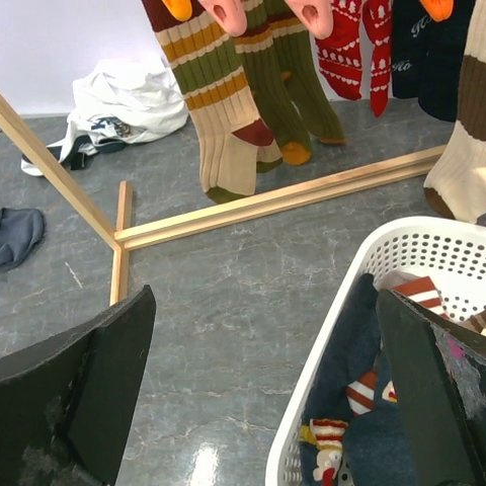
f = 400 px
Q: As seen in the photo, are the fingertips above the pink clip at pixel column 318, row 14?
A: No.
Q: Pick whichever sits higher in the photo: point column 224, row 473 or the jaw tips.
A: In the photo, the jaw tips appear higher than point column 224, row 473.
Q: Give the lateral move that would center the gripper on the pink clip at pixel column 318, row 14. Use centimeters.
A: I'd say 3.0 centimeters right.
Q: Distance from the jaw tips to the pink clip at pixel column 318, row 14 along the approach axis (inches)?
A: About 6.2 inches, forward only.
